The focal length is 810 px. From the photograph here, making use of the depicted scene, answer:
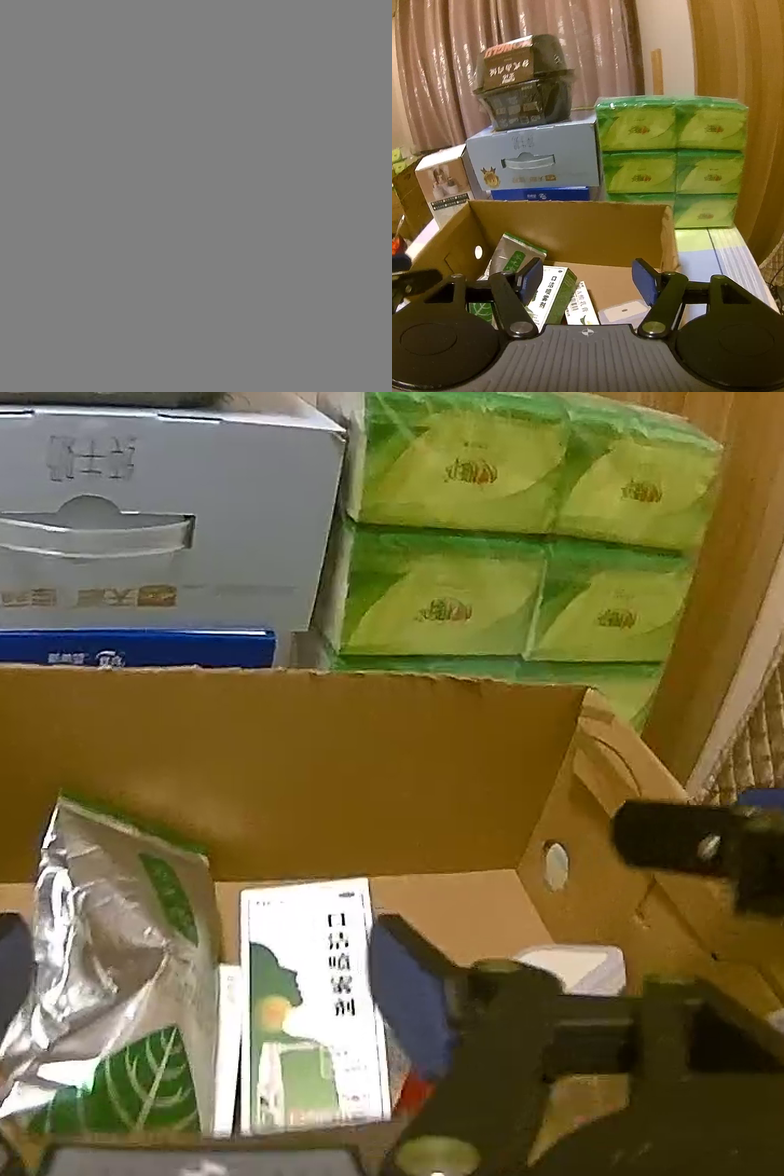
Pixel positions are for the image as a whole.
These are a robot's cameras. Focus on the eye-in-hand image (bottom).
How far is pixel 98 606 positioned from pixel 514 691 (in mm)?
227

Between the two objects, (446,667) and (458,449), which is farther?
(446,667)

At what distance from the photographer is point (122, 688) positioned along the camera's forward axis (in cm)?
32.4

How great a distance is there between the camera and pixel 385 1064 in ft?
0.98

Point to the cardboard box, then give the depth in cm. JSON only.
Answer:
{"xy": [243, 737], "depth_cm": 35.9}

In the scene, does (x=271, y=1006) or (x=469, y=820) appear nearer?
(x=271, y=1006)

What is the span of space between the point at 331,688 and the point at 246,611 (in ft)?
0.40

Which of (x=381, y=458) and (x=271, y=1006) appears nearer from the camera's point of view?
(x=271, y=1006)

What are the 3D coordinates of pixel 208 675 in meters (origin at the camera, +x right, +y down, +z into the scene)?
(-0.078, -0.046, 0.334)

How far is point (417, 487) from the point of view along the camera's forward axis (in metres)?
0.43

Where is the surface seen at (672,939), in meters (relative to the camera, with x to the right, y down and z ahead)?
(0.131, 0.071, 0.350)

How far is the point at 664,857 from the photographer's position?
21.4cm

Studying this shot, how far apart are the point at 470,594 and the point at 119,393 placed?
0.24 meters

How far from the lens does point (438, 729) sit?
392mm

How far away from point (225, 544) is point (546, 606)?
210 mm

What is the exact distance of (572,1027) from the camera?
9.5 cm

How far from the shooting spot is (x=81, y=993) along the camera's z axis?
27.0cm

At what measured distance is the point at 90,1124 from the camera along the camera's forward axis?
228 mm
